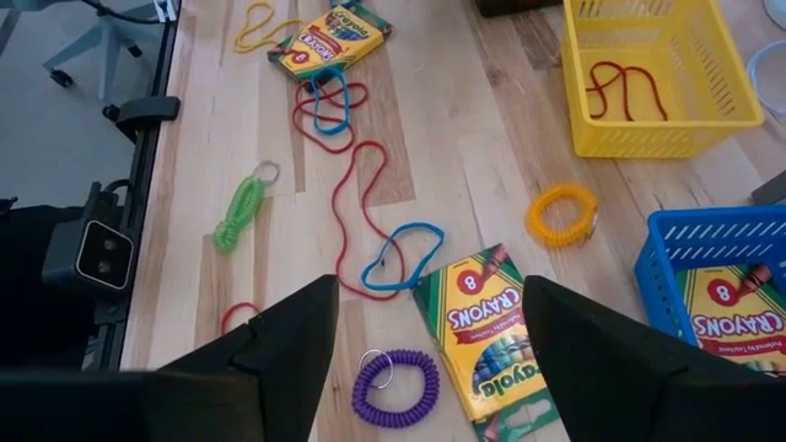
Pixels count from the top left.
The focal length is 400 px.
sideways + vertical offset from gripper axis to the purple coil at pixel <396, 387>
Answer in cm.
Left 0.8 cm; down 13.6 cm.

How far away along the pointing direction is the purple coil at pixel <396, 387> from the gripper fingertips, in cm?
Approx. 11.0 cm.

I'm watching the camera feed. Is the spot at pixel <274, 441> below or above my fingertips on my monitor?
Below.

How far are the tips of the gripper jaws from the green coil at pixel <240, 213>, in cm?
Approx. 25.9 cm.

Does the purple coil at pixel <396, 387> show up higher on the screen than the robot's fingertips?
No.

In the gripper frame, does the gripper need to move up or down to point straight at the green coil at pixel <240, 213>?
Down.

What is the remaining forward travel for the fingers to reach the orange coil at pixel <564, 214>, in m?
Approx. 0.193 m.

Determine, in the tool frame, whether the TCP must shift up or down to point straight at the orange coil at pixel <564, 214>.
Down.

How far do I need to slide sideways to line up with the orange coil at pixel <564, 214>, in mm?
Right 121 mm.

